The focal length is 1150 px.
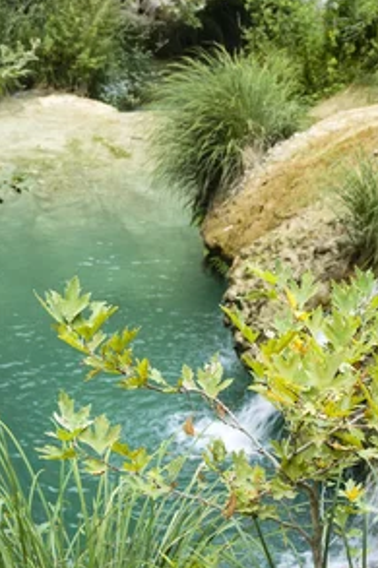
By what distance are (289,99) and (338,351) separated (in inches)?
269

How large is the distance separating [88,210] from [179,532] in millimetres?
6342

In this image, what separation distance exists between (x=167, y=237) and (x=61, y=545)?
19.3 feet

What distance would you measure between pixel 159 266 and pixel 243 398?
2094 mm

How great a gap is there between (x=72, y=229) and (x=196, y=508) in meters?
5.73

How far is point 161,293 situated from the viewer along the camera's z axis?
7.19 m

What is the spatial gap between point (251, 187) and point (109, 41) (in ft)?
18.0

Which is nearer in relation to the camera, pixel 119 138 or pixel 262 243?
pixel 262 243

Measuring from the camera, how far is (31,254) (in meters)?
7.80

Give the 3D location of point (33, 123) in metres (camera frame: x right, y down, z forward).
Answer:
(-1.39, -1.44, 10.28)

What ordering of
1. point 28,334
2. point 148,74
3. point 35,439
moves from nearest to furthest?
point 35,439 < point 28,334 < point 148,74

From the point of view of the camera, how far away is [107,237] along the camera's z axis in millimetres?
8227

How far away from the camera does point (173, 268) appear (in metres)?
7.63

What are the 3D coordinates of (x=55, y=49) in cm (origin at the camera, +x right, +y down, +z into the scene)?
(-134, -235, 1144)

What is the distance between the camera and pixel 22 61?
3.67 meters

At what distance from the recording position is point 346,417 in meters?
1.76

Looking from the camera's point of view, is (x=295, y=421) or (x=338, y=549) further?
(x=338, y=549)

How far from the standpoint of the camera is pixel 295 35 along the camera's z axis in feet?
32.6

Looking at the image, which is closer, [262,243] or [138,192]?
[262,243]

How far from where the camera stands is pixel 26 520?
2235mm

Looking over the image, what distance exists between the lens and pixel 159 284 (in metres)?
7.35

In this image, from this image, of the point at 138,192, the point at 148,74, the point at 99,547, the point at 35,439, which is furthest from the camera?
the point at 148,74

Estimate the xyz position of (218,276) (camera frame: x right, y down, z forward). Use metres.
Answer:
(0.18, -0.05, 7.28)
